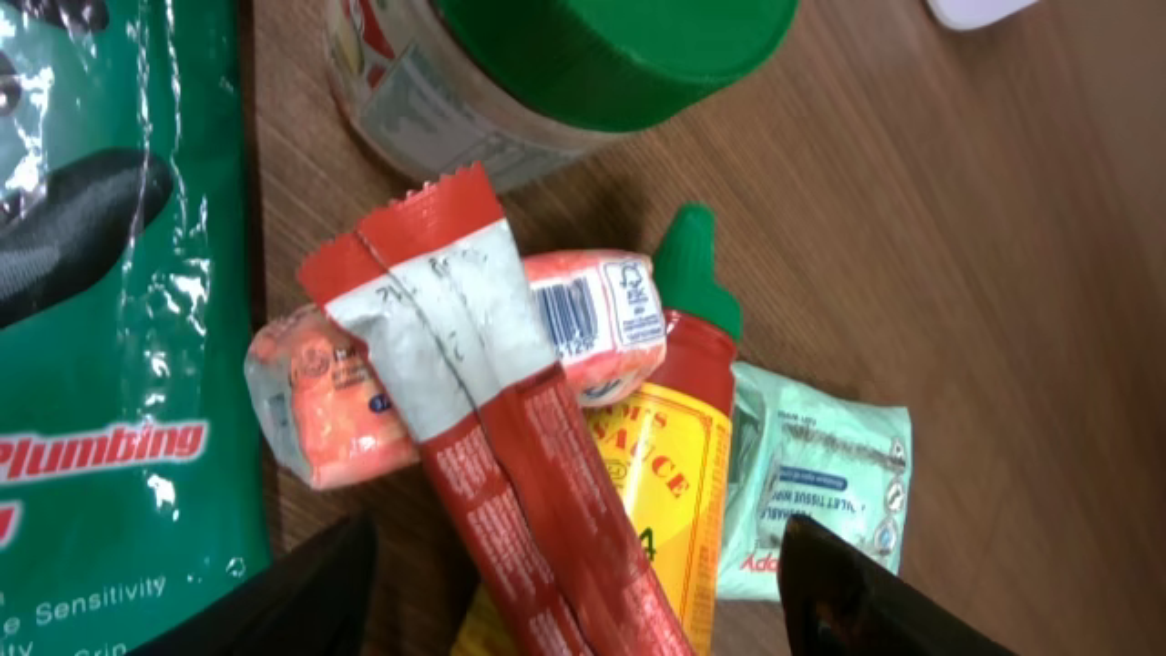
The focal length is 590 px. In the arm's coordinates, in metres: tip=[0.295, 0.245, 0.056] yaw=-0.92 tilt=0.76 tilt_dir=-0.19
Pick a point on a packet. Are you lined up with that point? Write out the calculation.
Packet: pixel (820, 461)
Where the gripper would land if lowered straight down: (576, 543)
Offset right in the image ≈ 0.130 m
Offset up in the image ≈ -0.006 m (measured in the arm's xy plane; from this camera angle, the point appears above the landing spot)
Image right, in the arm's axes = (cos(yaw), sin(yaw)) = (cos(-0.92), sin(-0.92)) = (0.606, -0.796)
Image up, in the arm's axes = (-sin(yaw), cos(yaw)) = (0.796, 0.606)
Move = offset right * image right + offset up * image up = 0.130 * (0.606, -0.796) + (-0.006) * (0.796, 0.606) = (0.074, -0.107) m
Target = tip + move = (0.295, 0.245) + (0.074, -0.107) = (0.369, 0.138) m
Distance to move = sqrt(0.074^2 + (-0.107)^2) = 0.130 m
Lined up (within 0.02 m)? 0.130 >= 0.02, so no
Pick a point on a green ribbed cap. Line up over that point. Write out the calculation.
Green ribbed cap: pixel (605, 62)
Where the gripper would land if lowered straight down: (576, 543)
Offset right in the image ≈ -0.004 m
Offset up in the image ≈ 0.072 m
Image right, in the arm's axes = (cos(yaw), sin(yaw)) = (cos(-0.92), sin(-0.92)) = (0.606, -0.796)
Image up, in the arm's axes = (-sin(yaw), cos(yaw)) = (0.796, 0.606)
Move = offset right * image right + offset up * image up = -0.004 * (0.606, -0.796) + 0.072 * (0.796, 0.606) = (0.055, 0.047) m
Target = tip + move = (0.295, 0.245) + (0.055, 0.047) = (0.350, 0.292) m
Distance to move = sqrt(0.055^2 + 0.047^2) = 0.072 m
Lined up before moving (within 0.02 m)? 0.072 >= 0.02, so no
